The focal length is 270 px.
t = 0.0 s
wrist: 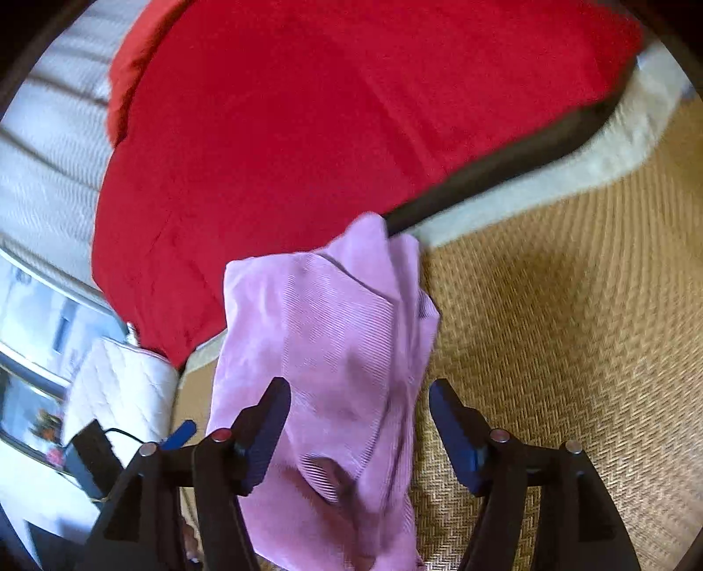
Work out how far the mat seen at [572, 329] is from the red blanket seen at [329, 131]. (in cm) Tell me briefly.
Close to 30.3 centimetres.
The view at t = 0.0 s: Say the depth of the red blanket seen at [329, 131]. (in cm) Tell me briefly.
Depth: 25.5 centimetres.
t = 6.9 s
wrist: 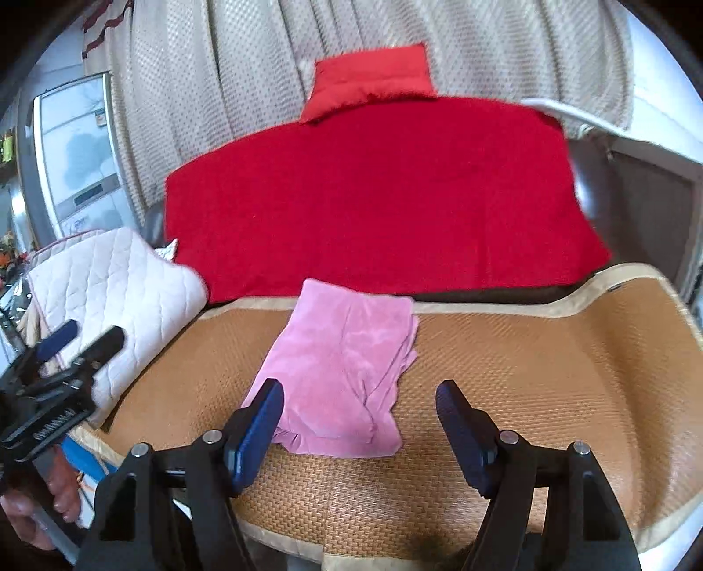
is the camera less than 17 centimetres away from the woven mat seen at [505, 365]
No.
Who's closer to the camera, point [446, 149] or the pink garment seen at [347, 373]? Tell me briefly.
Should be the pink garment seen at [347, 373].
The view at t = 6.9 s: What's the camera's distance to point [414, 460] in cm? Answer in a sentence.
I'd estimate 30.4 centimetres.
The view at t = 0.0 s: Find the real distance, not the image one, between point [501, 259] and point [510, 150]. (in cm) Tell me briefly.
11.9 centimetres
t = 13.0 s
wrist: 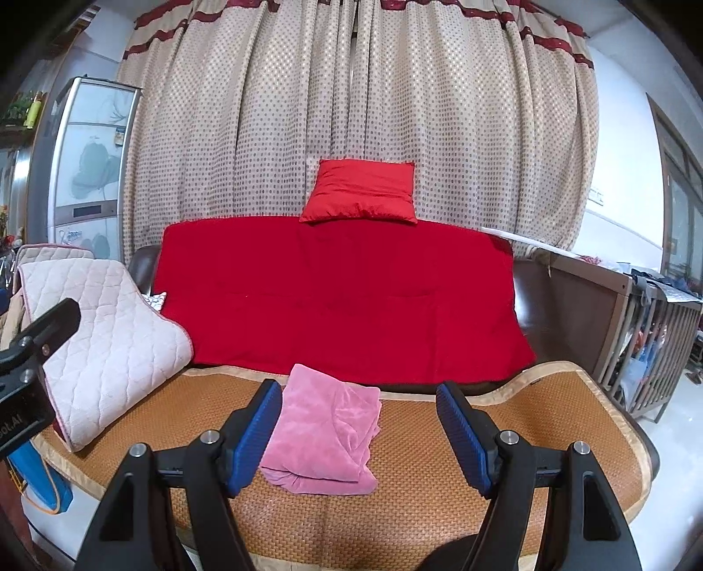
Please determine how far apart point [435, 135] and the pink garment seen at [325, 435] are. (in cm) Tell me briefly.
Roughly 120.6 centimetres in a straight line.
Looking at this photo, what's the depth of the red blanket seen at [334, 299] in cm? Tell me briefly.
Maybe 84.5 centimetres.
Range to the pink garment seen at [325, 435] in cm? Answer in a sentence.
The camera is 44.6 centimetres from the pink garment seen at [325, 435].
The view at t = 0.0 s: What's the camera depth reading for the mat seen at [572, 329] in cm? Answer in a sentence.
Its depth is about 15.3 centimetres.
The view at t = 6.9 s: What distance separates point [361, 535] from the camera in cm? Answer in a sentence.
That's 24.5 centimetres.
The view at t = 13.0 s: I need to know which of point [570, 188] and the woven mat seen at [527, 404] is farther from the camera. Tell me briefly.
Probably point [570, 188].
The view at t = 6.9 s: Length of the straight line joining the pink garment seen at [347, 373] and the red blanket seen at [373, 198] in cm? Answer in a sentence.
It comes to 45.2 centimetres.
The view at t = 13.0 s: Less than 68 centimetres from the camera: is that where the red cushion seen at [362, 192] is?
No.
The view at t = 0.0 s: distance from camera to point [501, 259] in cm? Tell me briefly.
Roughly 21.6 centimetres from the viewpoint.
